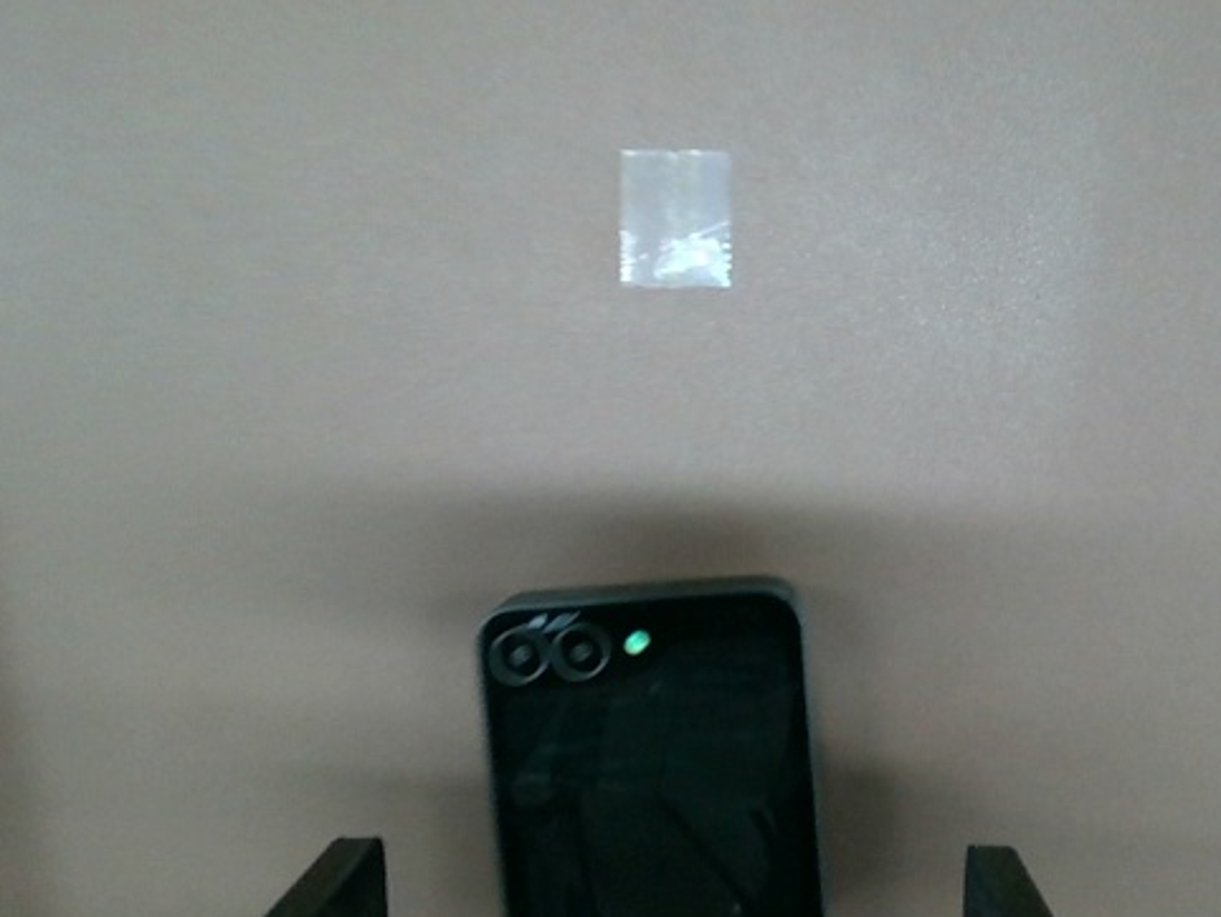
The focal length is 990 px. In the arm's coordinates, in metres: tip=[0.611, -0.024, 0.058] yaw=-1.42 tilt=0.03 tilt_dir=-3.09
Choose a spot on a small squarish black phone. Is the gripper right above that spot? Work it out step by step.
Small squarish black phone: at (652, 768)
Going straight down, the gripper lands at: (692, 763)
Error right in the image ~ -0.008 m
Error up in the image ~ -0.001 m
Image right, in the arm's axes = (cos(yaw), sin(yaw)) = (cos(-1.42), sin(-1.42)) = (0.150, -0.989)
Image up, in the arm's axes = (-sin(yaw), cos(yaw)) = (0.989, 0.150)
Move = error right * image right + error up * image up = -0.008 * (0.150, -0.989) + (-0.001) * (0.989, 0.150) = (-0.002, 0.008) m
Goal = tip + move = (0.611, -0.024) + (-0.002, 0.008) = (0.609, -0.016) m
Length of the move = sqrt((-0.002)**2 + 0.008**2) = 0.008 m
Lined up (within 0.02 m)? 0.008 < 0.02, so yes
